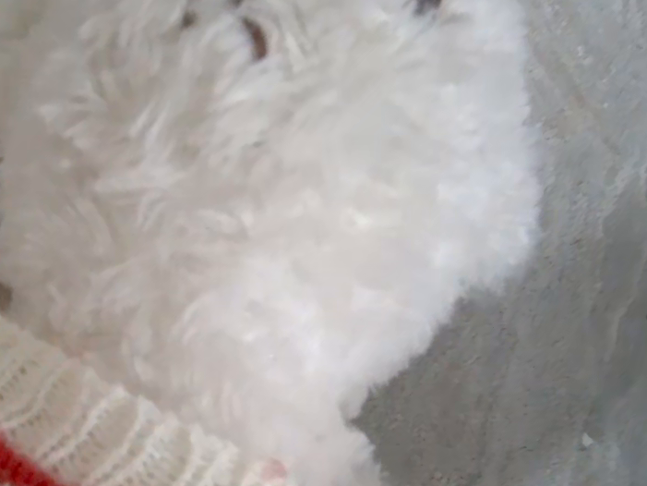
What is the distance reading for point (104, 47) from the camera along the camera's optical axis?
10.7 cm

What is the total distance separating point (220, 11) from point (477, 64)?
48 mm

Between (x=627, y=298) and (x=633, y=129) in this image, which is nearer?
(x=627, y=298)

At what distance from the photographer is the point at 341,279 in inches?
4.42

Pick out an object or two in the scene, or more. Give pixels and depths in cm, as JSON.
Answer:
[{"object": "bear", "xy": [246, 135], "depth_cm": 10.6}]

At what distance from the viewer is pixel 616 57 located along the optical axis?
359 millimetres

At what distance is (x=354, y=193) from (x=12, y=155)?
6.4cm

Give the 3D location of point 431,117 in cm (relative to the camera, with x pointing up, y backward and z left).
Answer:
(1.9, -12.1, -1.7)

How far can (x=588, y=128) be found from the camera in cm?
33.5

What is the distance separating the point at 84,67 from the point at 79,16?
0.035 ft

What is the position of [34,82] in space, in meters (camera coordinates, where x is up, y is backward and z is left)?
(0.028, -0.109, 0.053)

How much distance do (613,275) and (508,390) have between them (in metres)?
0.088

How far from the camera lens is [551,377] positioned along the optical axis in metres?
0.288

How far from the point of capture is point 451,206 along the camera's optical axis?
0.403 ft

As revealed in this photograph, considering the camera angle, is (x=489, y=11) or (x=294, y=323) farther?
(x=489, y=11)

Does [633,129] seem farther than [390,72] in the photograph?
Yes

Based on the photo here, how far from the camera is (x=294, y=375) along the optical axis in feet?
0.353

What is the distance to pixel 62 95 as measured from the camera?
0.345 feet
